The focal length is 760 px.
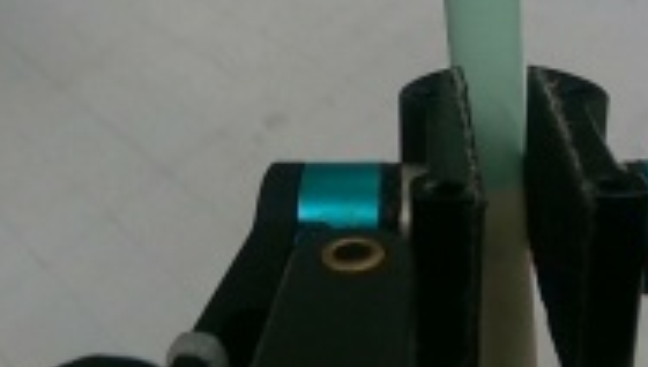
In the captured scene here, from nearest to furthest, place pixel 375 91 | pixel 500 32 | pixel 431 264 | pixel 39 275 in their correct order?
1. pixel 431 264
2. pixel 500 32
3. pixel 39 275
4. pixel 375 91

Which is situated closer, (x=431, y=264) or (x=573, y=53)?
(x=431, y=264)

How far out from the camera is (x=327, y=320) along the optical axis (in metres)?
0.062

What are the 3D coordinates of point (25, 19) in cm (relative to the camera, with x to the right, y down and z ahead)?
(-13.6, -7.7, 36.0)

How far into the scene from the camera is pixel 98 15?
13.80 inches

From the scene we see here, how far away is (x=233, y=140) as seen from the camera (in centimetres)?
27.8

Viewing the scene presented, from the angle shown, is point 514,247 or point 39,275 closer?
point 514,247

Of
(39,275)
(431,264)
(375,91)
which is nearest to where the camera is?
(431,264)

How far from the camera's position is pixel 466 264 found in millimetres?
78

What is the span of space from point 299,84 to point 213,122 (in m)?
0.035

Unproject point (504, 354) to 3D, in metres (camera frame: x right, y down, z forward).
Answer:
(0.027, 0.025, 0.111)

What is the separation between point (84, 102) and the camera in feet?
1.012

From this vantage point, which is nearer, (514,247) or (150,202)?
(514,247)

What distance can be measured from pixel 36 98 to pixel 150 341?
13.5 centimetres

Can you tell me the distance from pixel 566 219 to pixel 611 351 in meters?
0.015

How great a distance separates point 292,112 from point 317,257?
0.699ft

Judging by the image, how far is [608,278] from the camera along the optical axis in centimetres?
7.5

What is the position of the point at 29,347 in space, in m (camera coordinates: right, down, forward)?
(-0.084, 0.047, 0.235)

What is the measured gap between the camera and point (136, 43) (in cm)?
32.9

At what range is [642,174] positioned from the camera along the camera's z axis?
8.0cm

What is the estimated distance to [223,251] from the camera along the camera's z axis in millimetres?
244

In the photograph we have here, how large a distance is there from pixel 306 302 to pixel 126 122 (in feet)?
0.799
